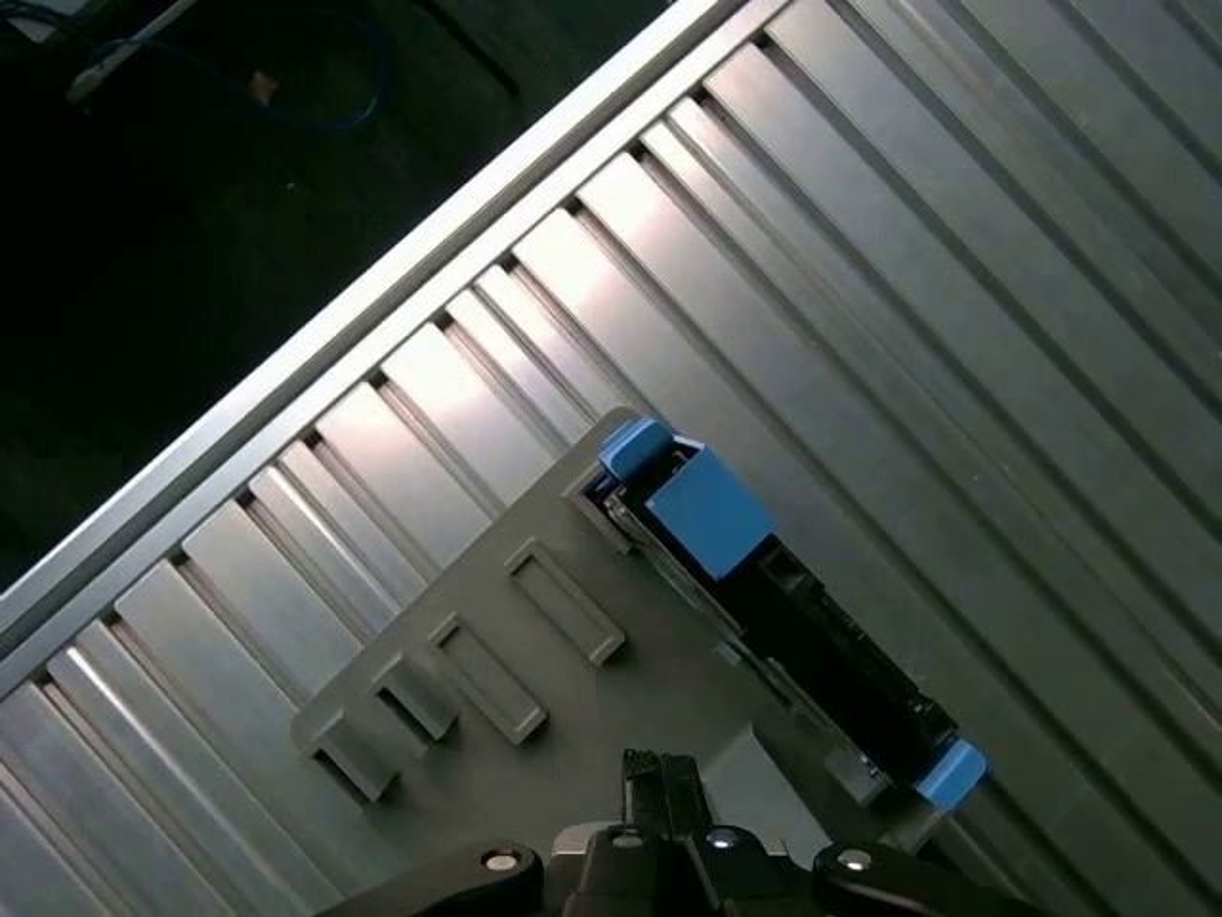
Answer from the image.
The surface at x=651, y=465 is 15.7 cm above the table.
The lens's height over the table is 34.0 cm.
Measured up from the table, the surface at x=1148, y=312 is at 0.0 cm.
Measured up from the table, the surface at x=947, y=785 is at 16.2 cm.
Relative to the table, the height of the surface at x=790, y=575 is 15.3 cm.
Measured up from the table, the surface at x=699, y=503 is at 15.9 cm.
